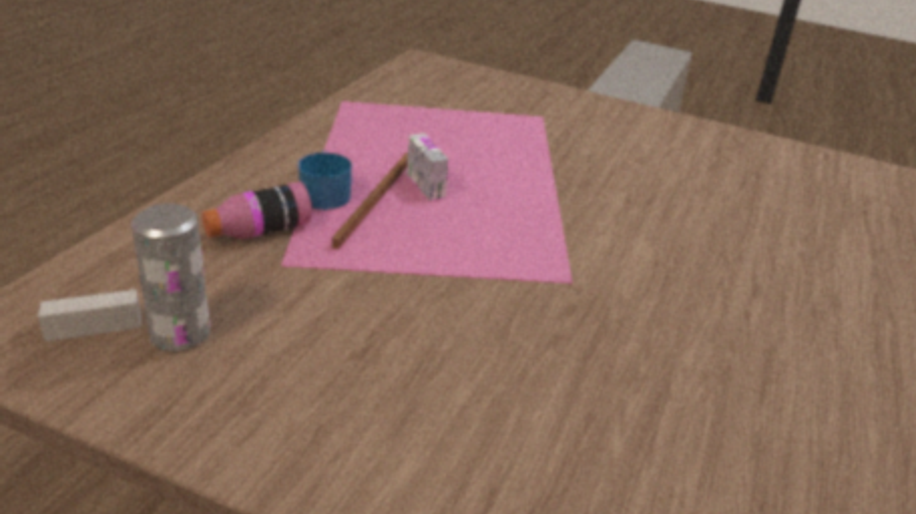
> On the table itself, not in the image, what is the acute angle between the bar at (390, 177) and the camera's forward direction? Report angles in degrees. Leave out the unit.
15
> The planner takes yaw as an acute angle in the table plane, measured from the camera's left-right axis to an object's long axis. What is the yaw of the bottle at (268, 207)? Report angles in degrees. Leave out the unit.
31
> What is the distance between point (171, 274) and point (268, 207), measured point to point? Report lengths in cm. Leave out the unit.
21
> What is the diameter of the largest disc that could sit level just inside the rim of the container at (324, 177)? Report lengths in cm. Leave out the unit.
6
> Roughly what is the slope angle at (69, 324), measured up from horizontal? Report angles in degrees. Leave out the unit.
90
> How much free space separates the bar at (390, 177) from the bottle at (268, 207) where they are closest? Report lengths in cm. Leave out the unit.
4
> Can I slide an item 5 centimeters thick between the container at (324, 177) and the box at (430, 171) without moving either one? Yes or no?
yes
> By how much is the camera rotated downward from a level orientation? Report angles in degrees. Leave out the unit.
34
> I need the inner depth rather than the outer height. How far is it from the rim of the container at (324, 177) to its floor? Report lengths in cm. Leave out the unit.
5
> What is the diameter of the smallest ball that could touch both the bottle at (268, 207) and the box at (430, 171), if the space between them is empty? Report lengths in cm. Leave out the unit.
16
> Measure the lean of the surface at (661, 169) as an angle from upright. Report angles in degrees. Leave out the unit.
90
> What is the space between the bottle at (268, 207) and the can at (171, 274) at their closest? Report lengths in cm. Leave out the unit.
12
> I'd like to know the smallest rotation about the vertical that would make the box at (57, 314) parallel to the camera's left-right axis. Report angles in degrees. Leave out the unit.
18
